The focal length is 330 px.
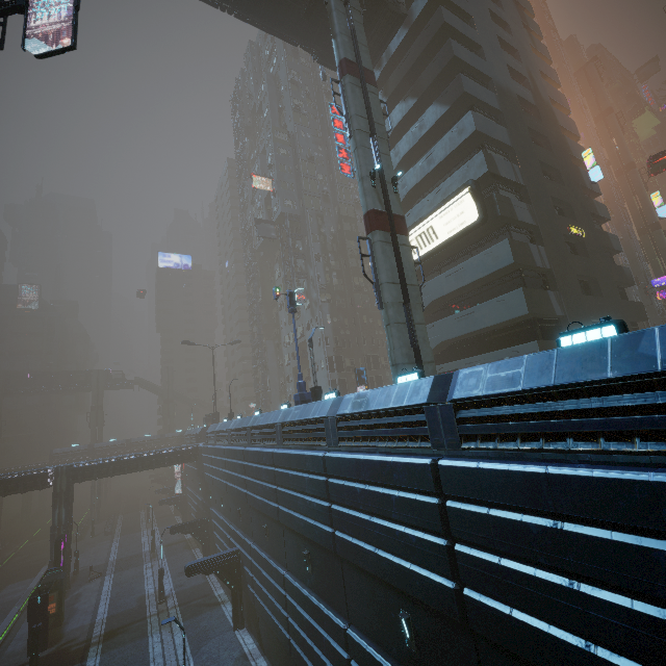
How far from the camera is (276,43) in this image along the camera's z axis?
57281 millimetres

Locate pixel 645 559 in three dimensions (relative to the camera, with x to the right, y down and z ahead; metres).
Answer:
(4.64, 3.36, 4.94)

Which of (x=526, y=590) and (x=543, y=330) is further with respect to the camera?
(x=543, y=330)

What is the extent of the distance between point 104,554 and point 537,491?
183ft

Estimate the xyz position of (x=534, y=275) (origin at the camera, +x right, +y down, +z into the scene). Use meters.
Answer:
(12.26, -3.52, 20.28)

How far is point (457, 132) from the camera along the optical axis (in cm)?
2184

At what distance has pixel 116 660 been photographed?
847 inches

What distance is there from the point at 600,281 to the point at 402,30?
24580mm

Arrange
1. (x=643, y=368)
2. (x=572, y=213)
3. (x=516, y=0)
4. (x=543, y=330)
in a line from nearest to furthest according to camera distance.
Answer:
(x=643, y=368), (x=543, y=330), (x=572, y=213), (x=516, y=0)

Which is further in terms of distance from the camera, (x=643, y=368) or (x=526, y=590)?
(x=526, y=590)

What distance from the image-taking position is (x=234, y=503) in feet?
85.8

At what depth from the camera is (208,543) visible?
33438 millimetres

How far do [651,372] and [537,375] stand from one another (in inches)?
73.7

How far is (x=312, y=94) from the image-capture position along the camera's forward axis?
5741 centimetres

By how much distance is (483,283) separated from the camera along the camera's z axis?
21.5 metres

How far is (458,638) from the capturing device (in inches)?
317

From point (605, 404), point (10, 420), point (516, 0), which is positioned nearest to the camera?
point (605, 404)

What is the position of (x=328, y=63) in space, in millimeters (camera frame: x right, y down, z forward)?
(-386, -22164, 27438)

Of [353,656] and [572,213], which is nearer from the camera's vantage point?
[353,656]

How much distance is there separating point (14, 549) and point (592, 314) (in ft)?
268

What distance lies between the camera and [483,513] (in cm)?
724

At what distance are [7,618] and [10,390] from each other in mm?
54909

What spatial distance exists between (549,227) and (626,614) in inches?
890
